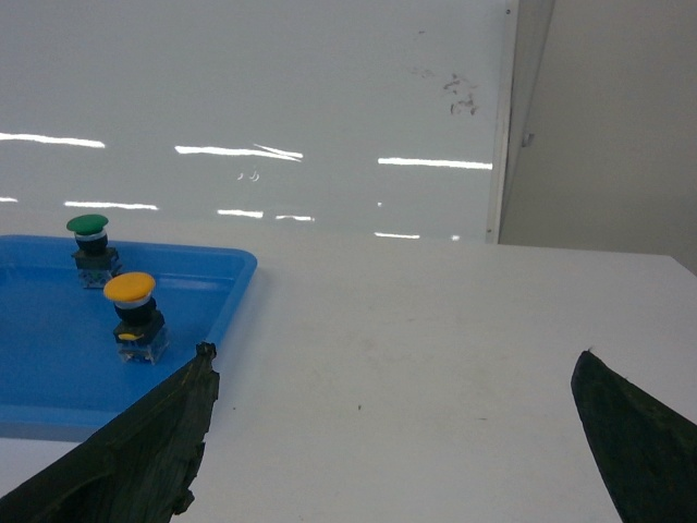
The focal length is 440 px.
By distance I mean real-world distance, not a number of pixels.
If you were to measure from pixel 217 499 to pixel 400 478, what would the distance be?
126 mm

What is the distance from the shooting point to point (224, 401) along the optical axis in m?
0.359

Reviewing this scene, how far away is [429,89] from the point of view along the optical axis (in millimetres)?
634

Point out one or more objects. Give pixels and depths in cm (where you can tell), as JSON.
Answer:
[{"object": "yellow button", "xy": [134, 314], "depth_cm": 35.5}, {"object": "wall corner post", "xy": [504, 120], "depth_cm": 63.7}, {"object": "tray", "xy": [43, 414]}]

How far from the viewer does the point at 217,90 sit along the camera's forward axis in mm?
630

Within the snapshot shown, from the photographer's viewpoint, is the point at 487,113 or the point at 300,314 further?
the point at 487,113

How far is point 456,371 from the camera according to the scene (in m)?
0.408

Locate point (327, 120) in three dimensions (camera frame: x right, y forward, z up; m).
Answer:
(-0.042, 0.638, 0.223)

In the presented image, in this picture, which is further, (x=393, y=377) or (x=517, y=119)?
(x=517, y=119)

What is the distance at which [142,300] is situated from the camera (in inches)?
13.85

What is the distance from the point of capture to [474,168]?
649 mm

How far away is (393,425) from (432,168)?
0.417 metres

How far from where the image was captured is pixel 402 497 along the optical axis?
29.9cm

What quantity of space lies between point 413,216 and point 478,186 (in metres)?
0.107

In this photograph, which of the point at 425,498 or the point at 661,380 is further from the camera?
the point at 661,380

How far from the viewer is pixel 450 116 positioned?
0.640 metres

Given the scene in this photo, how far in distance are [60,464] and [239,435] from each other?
11.33 inches

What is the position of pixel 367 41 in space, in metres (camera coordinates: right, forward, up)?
(0.017, 0.618, 0.329)
